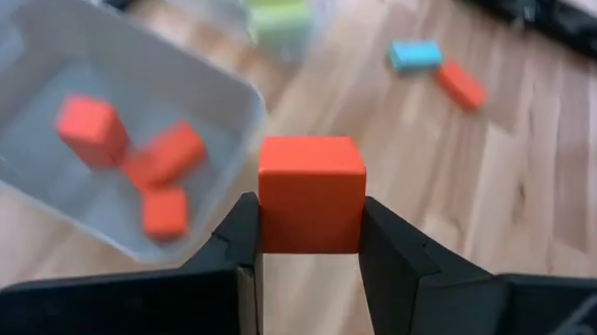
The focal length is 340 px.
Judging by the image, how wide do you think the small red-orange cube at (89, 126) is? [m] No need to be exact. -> 0.06 m.
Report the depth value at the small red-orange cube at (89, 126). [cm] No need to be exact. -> 22 cm.
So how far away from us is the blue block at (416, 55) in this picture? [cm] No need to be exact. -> 38 cm.
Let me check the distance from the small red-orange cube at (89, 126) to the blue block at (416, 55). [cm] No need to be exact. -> 34 cm.
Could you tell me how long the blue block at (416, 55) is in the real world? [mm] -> 62 mm.
